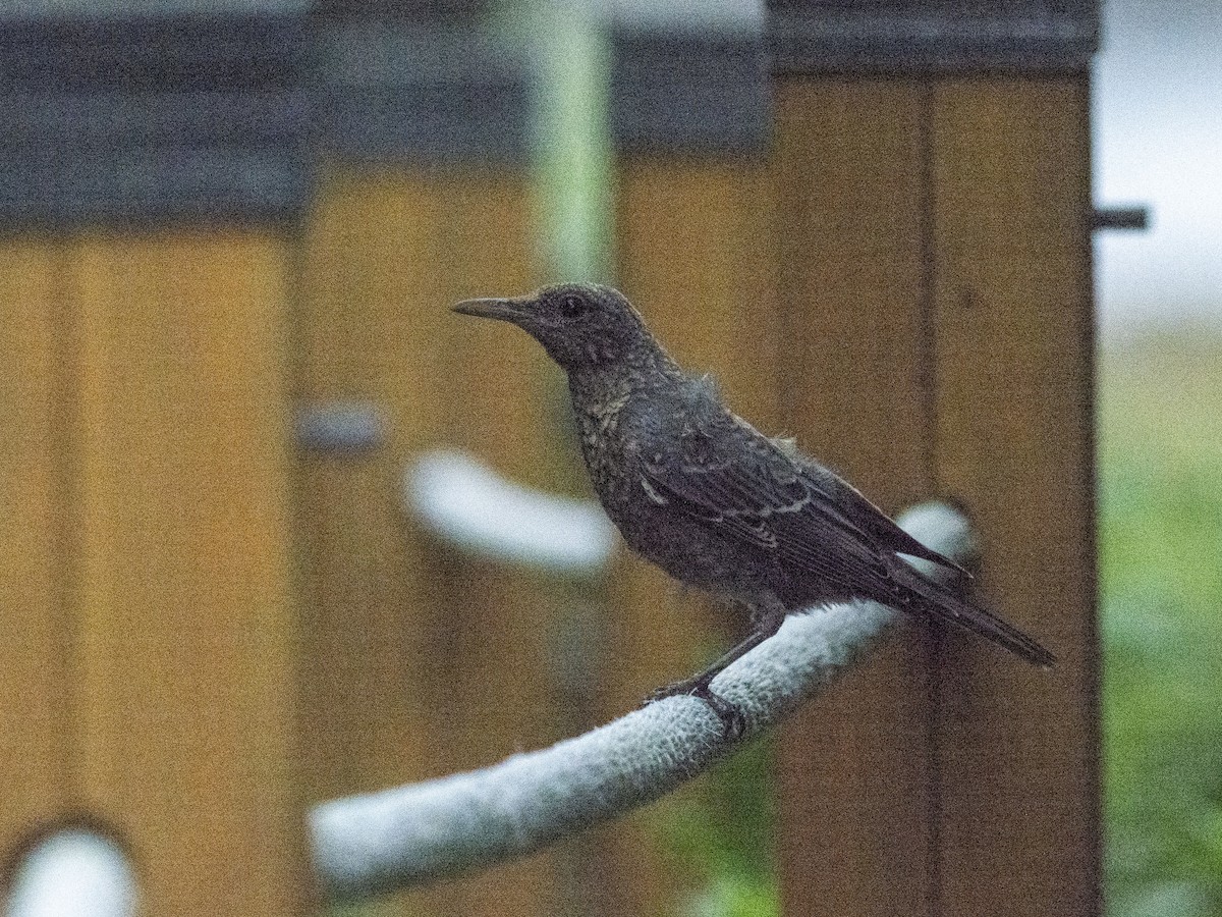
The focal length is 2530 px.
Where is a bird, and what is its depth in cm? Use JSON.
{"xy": [722, 489], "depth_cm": 80.4}
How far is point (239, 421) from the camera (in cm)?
68.6
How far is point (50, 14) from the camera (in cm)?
68.0
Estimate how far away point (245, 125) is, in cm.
68.2
